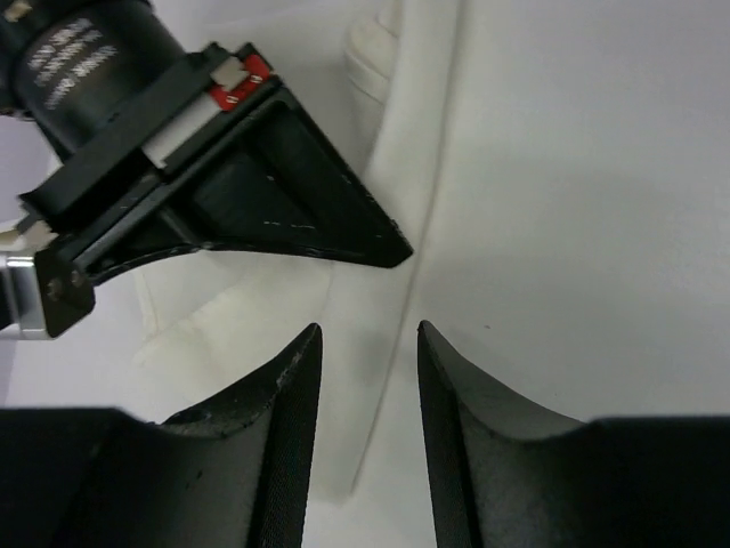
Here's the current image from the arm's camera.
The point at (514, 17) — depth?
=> About 18.0 centimeters.
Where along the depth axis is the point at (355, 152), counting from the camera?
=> 22.8 centimeters.
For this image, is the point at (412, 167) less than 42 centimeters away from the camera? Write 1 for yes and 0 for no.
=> 1
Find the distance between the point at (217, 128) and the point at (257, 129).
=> I get 1.6 centimeters.
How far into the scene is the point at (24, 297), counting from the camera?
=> It's 17.5 centimeters away.
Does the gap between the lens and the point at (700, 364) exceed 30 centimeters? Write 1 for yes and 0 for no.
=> 0
